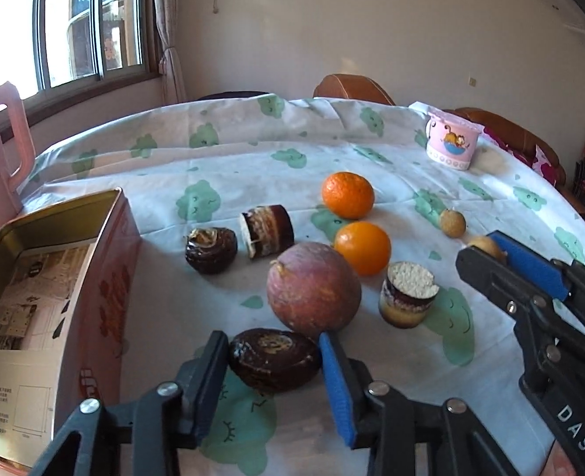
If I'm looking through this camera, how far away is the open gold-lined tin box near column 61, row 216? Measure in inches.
The open gold-lined tin box near column 61, row 216 sits about 6.6 in away.

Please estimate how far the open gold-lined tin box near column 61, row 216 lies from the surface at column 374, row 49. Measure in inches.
Around 103.1 in, point to point.

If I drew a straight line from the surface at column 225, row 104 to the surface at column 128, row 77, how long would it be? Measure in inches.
Estimated: 68.5 in.

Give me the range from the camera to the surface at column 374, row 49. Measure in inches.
I'd estimate 75.3 in.

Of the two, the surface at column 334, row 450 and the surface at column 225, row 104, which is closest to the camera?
The surface at column 334, row 450 is the nearer one.

